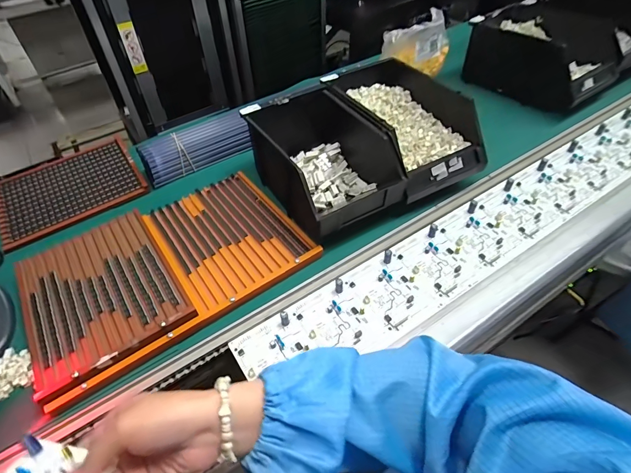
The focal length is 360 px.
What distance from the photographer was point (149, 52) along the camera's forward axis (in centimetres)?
100.5

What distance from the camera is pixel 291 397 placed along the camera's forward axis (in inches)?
11.20

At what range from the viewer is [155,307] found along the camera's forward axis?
0.434m

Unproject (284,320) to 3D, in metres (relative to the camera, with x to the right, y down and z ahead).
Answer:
(-0.041, 0.105, 0.452)

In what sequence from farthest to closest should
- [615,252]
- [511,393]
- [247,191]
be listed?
[615,252] → [247,191] → [511,393]

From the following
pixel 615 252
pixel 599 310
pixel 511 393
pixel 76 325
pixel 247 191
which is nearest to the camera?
pixel 511 393

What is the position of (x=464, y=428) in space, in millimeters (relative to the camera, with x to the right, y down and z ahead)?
(122, 160, 313)

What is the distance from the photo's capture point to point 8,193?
0.609 metres

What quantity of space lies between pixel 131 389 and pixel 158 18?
996mm

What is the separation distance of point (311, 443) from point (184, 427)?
94mm

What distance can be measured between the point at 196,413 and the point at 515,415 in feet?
0.758

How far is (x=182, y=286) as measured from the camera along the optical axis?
460mm

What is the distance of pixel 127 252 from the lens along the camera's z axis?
49.8cm

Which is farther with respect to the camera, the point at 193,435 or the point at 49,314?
the point at 49,314

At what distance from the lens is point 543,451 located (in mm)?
259

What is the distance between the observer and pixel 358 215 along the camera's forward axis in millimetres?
521

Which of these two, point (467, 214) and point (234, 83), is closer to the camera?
point (467, 214)

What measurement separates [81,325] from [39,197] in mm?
340

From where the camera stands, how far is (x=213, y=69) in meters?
1.133

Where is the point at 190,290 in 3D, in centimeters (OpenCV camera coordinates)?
(-16.6, 7.0, 46.2)

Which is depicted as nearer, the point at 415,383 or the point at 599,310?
the point at 415,383

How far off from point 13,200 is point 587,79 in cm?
111.2

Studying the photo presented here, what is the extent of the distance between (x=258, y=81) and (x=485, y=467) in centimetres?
142.0
